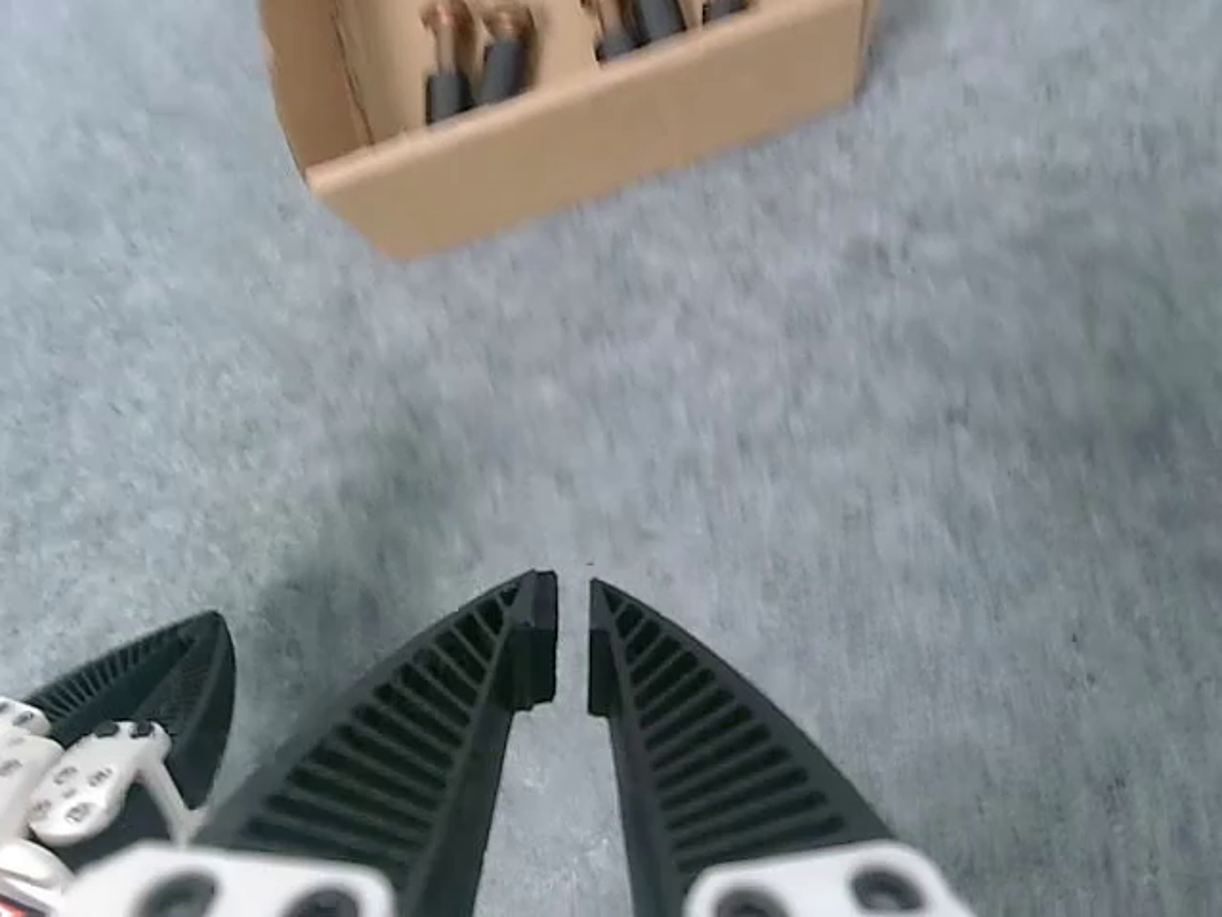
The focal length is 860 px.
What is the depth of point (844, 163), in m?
0.32
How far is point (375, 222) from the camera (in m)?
0.31
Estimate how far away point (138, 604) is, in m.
0.34
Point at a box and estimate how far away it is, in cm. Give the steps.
Position in the image: (573, 144)
Opposite edges: (283, 128), (787, 128)
Size in the image = 787 - 283 = 504 px
Actual size ~ 17.7 cm
Distance from the camera = focal length * actual size / size in the image = 860 * 17.7 / 504 = 30.2 cm
